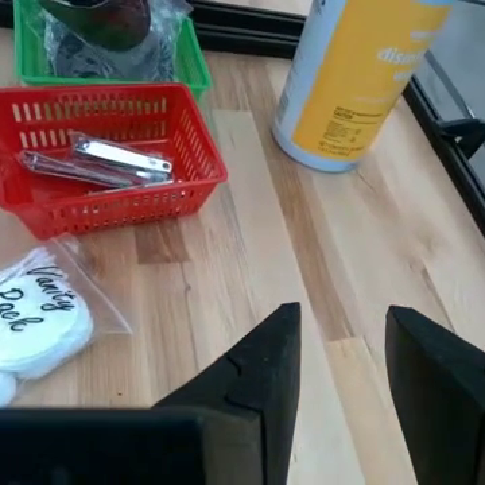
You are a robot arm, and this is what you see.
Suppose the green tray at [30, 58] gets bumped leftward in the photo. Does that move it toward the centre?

no

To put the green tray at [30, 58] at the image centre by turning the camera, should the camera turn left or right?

left

